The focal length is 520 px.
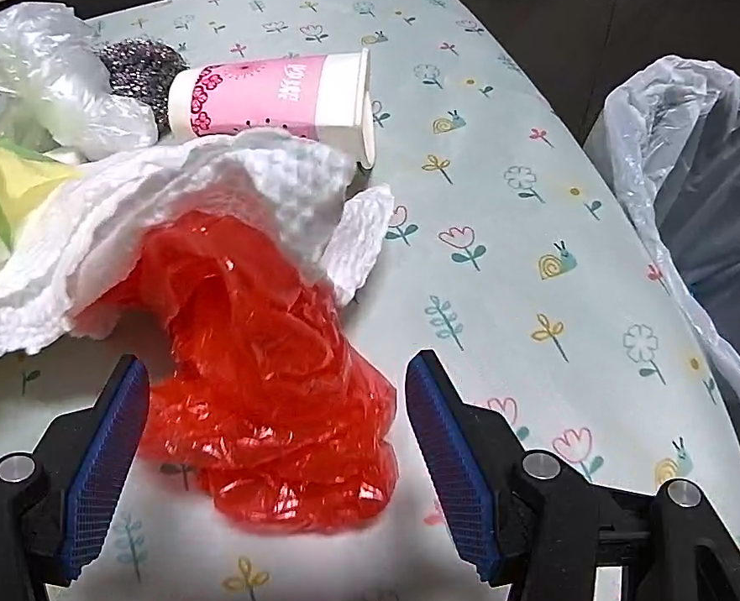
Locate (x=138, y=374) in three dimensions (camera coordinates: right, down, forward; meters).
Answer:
(-0.050, 0.017, 0.106)

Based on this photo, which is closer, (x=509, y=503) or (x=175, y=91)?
(x=509, y=503)

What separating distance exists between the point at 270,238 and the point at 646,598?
97 millimetres

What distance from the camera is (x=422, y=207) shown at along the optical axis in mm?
226

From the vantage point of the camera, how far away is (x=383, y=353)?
0.616 feet

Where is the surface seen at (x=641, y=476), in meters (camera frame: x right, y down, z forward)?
(0.098, 0.064, 0.160)

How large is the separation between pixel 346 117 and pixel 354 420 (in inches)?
4.42

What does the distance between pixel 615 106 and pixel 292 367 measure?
237 mm

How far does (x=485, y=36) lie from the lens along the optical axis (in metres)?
0.31

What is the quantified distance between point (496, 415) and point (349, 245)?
8.4cm

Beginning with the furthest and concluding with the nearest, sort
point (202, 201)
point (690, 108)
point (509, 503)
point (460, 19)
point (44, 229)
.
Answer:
point (460, 19)
point (690, 108)
point (44, 229)
point (202, 201)
point (509, 503)

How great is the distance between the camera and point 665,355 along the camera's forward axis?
18.5 centimetres

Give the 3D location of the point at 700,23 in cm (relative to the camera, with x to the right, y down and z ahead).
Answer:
(53.2, -38.7, 59.6)

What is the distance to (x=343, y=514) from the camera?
0.14 metres

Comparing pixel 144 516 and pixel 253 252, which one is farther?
pixel 144 516

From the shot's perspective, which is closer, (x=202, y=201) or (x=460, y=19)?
(x=202, y=201)

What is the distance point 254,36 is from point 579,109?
552mm

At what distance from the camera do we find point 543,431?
0.562 feet

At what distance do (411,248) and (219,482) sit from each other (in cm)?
12.1

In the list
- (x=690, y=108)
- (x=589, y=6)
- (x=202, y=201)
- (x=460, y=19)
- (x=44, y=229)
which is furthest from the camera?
(x=589, y=6)

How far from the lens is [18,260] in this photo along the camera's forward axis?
0.459 ft

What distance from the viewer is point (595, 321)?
19.4 centimetres

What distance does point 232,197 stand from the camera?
0.10 meters
